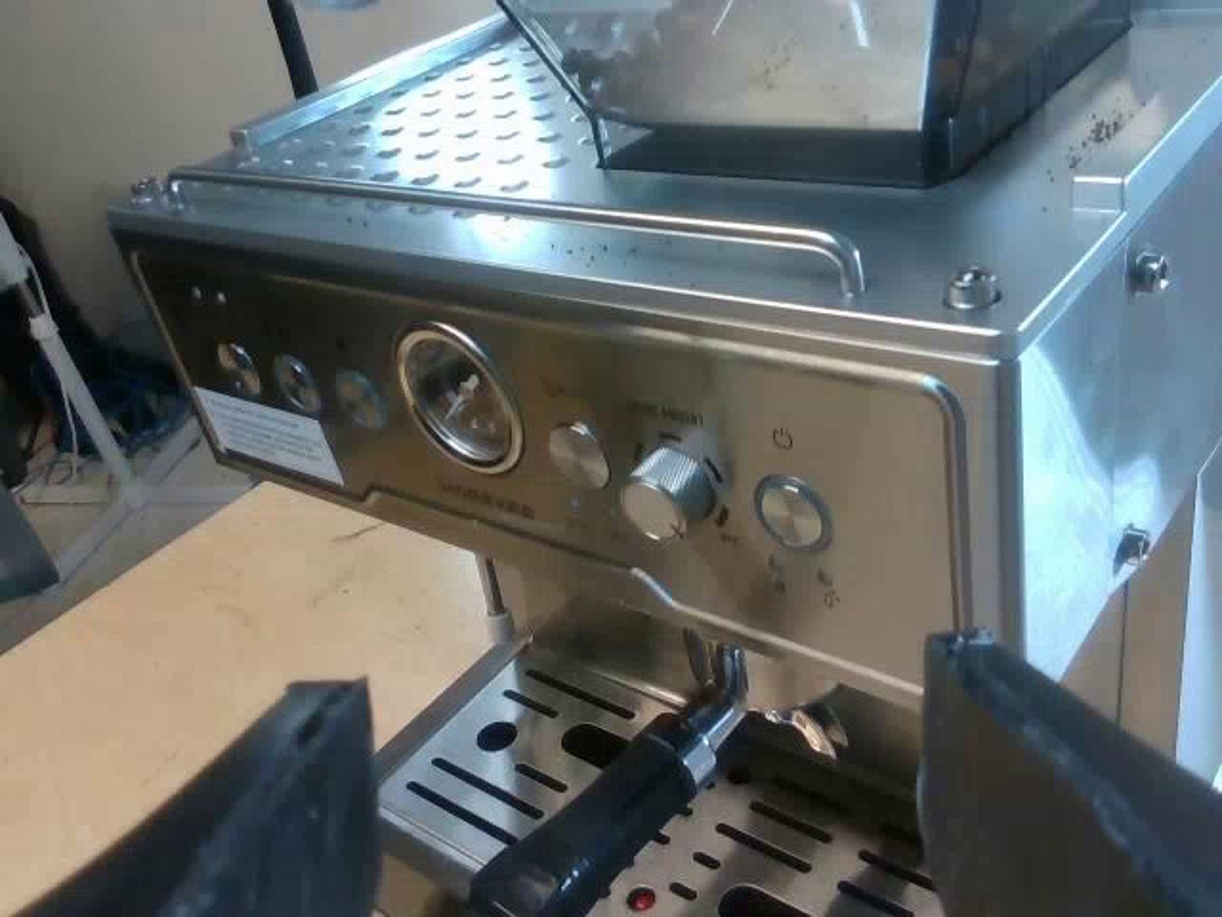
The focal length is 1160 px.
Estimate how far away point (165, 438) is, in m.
2.75
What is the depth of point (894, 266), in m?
0.23
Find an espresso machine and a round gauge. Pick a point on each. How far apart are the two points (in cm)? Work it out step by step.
Espresso machine: at (783, 333), depth: about 23.0 cm
Round gauge: at (461, 402), depth: about 31.2 cm
Gap in the image plane: about 7.6 cm
Depth gap = 31.2 - 23.0 = 8.2 cm
Distance = sqrt(gap in the image plane^2 + depth gap^2) = sqrt(7.6^2 + 8.2^2) = 11.2 cm
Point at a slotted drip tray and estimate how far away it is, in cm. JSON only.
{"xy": [787, 839], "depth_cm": 46.3}
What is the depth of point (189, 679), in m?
0.71
